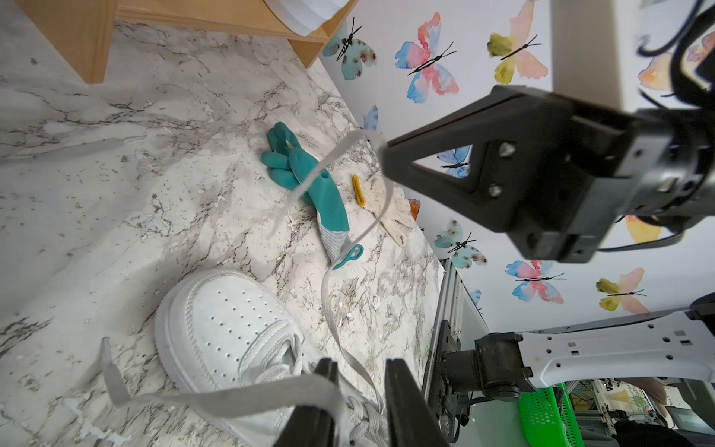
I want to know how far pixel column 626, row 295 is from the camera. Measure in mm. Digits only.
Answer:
579
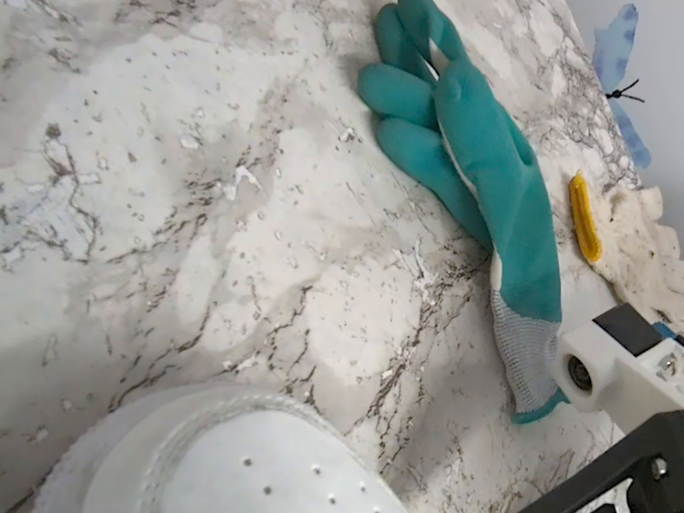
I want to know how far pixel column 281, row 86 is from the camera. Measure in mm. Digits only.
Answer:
263
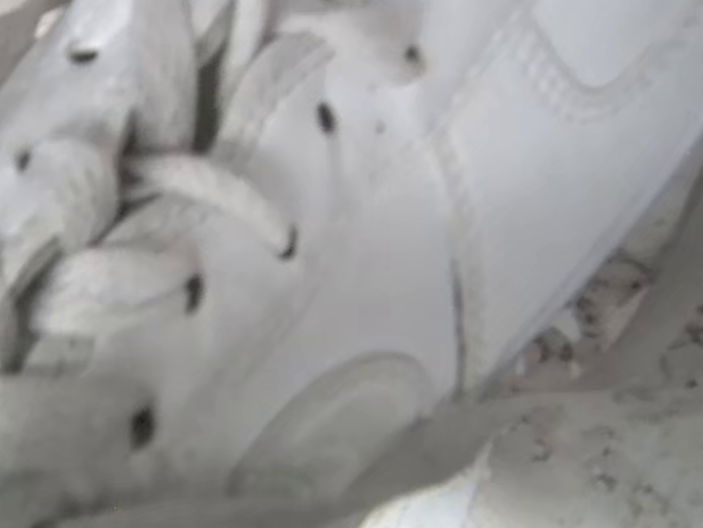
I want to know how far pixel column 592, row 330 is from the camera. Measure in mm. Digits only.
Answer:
158
